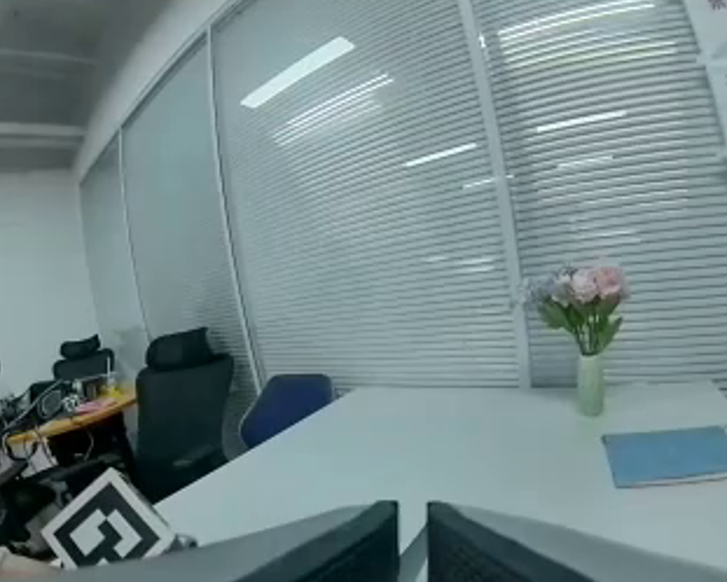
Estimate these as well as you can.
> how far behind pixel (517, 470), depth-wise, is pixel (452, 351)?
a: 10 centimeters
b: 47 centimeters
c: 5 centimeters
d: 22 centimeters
b: 47 centimeters
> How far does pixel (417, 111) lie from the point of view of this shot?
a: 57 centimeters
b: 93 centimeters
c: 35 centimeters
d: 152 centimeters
b: 93 centimeters
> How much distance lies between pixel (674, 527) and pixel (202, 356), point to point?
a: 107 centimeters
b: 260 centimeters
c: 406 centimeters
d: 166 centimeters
d: 166 centimeters
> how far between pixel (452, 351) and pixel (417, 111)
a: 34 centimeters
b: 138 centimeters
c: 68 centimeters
c: 68 centimeters
